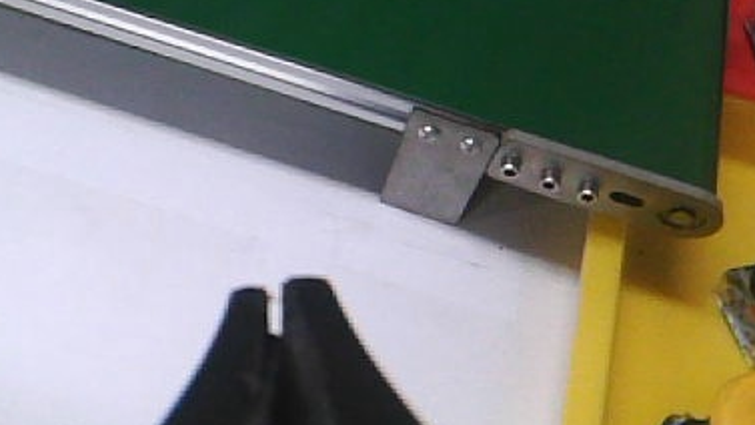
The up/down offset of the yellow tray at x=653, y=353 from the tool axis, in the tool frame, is 16cm down.
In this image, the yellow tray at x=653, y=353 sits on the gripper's right.
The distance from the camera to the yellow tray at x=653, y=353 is 38cm.
